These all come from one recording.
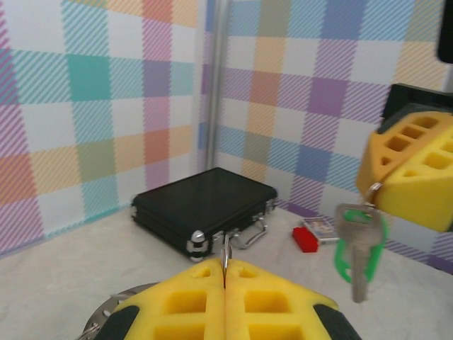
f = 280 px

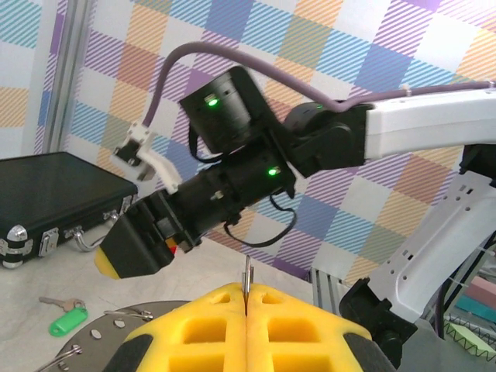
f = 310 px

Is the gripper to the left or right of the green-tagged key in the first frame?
left
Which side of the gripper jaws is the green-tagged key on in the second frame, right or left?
left
